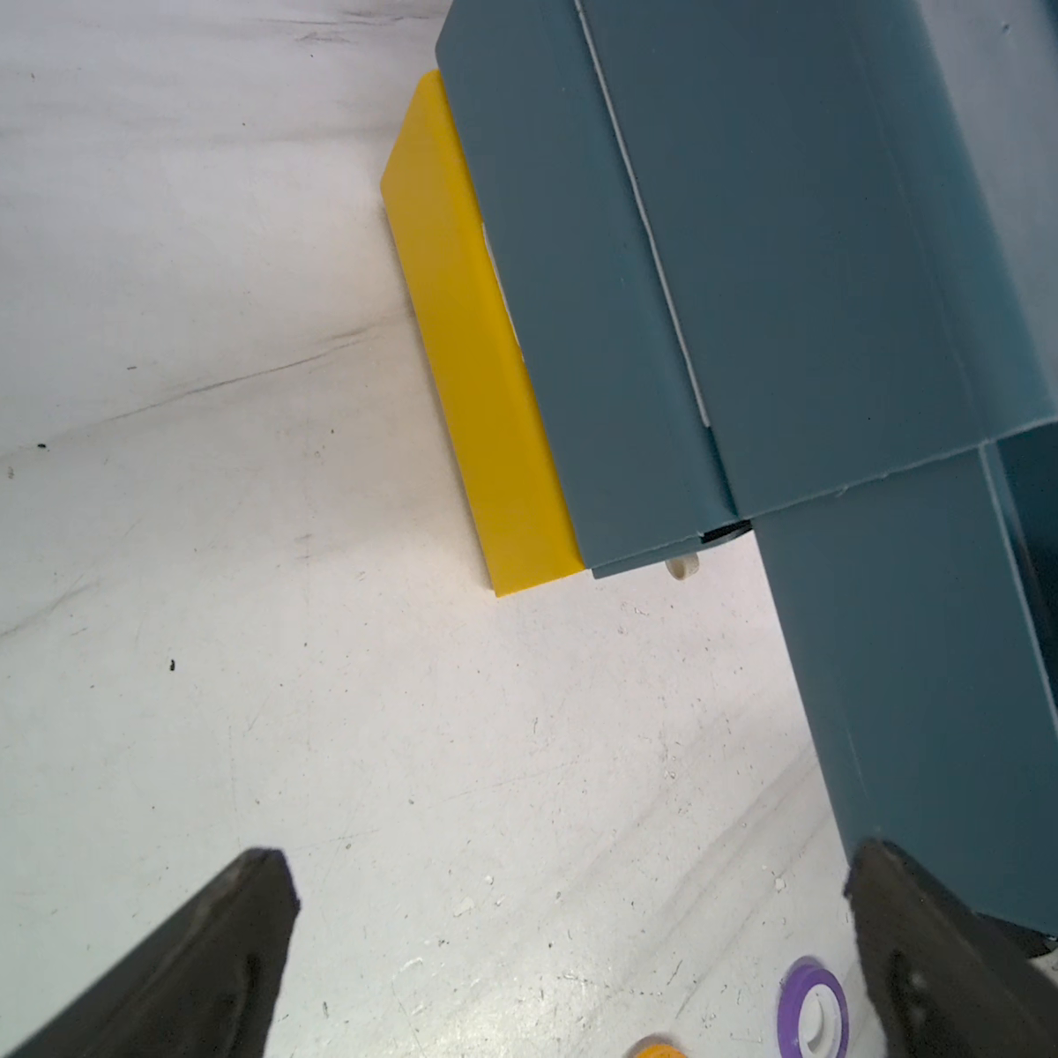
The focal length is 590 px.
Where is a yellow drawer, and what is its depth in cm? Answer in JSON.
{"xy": [483, 365], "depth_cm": 24.7}
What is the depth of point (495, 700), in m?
0.279
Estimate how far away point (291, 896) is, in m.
0.098
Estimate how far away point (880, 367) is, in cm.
12.8
